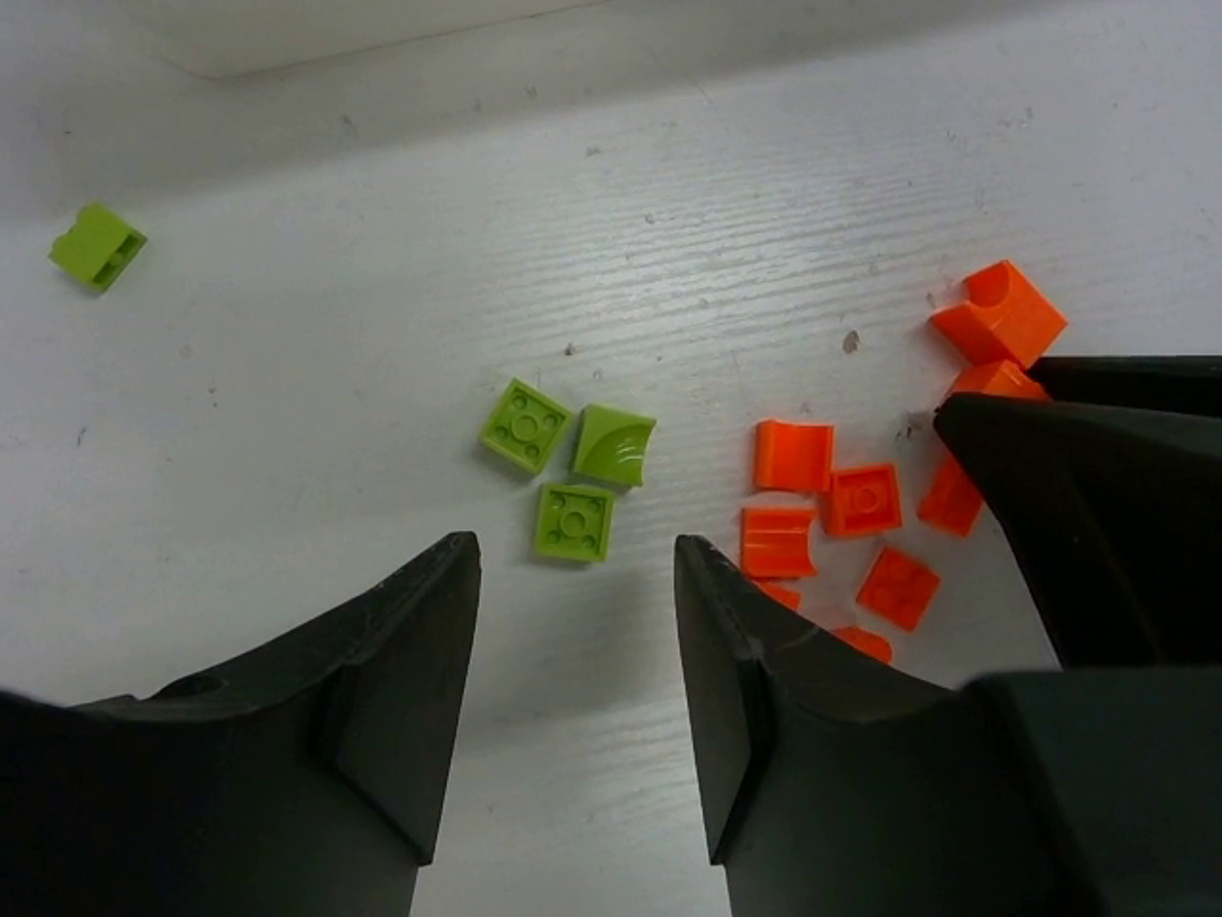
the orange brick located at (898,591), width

approx. 1.7 centimeters

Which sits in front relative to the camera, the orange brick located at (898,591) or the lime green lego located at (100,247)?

the lime green lego

